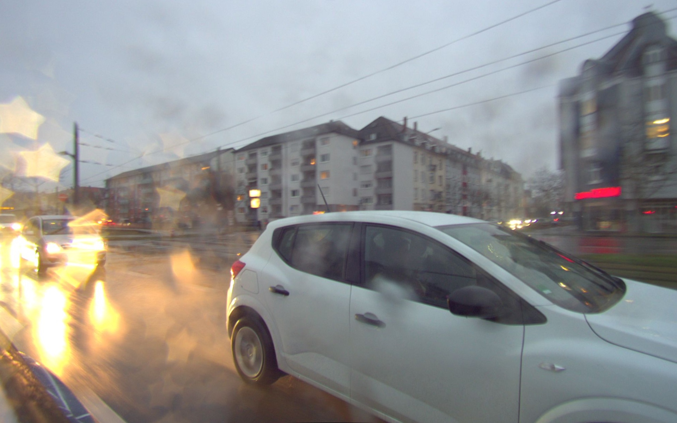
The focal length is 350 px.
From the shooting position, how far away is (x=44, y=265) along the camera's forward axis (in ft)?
35.0

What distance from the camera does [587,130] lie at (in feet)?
112

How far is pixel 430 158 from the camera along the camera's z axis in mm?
68632

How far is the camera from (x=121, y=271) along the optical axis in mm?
9843

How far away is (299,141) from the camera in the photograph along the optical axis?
60.7 meters

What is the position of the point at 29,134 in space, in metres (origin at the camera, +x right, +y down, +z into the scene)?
(-22.41, -5.41, 25.99)

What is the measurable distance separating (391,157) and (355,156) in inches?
262

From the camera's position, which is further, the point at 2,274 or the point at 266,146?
the point at 266,146

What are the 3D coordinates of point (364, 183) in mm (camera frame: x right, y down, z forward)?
(5346, -4476, 60417)

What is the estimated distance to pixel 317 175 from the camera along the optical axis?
190ft

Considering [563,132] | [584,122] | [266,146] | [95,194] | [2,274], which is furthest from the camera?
[266,146]

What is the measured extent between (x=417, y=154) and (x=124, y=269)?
58.8 metres

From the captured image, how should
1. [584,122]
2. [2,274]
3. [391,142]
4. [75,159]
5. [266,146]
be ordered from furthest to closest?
[266,146] → [391,142] → [584,122] → [75,159] → [2,274]

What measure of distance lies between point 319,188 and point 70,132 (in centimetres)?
3553

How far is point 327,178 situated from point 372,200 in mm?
8745

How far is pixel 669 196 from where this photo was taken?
30.2m

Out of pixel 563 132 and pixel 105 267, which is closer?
pixel 105 267

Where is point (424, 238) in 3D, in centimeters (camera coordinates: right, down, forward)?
(75, 23, 289)

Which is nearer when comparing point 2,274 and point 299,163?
point 2,274

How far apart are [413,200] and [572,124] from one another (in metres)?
28.5

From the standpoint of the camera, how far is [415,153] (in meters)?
63.5

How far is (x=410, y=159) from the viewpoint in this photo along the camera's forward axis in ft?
202

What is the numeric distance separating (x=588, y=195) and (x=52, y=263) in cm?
4135
